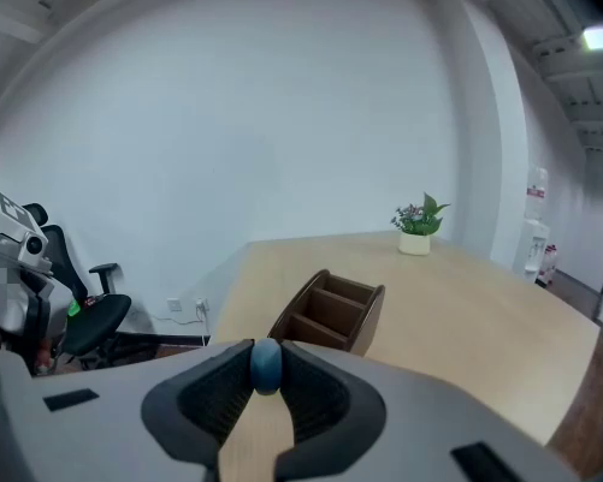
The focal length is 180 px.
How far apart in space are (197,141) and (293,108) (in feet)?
1.466

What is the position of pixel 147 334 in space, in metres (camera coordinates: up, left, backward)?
(-0.701, 1.116, -0.953)

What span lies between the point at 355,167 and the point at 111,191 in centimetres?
127.9

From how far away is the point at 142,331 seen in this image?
93.2cm

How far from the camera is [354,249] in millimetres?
678

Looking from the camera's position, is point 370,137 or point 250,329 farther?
point 370,137

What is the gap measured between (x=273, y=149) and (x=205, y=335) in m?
1.180

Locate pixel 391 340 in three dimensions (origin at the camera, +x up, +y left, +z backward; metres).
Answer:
(-0.157, -0.149, -0.260)

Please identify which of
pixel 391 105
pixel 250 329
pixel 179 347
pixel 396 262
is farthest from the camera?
pixel 179 347

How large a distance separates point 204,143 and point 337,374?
910 mm

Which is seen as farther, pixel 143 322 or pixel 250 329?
pixel 143 322

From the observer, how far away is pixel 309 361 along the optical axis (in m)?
0.077

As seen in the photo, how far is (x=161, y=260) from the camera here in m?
0.811

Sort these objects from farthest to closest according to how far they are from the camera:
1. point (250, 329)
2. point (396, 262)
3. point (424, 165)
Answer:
point (424, 165)
point (396, 262)
point (250, 329)

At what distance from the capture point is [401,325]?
0.292 m

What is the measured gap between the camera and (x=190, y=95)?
0.606 m

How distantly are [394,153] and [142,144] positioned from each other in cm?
122.9

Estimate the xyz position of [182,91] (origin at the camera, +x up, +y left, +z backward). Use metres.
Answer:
(0.705, 0.518, -0.591)

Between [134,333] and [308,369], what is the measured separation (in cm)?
165.0

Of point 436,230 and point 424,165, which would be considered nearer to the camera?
point 436,230

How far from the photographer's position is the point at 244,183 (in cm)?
76.8

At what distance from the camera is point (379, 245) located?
27.37 inches

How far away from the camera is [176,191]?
0.727 metres
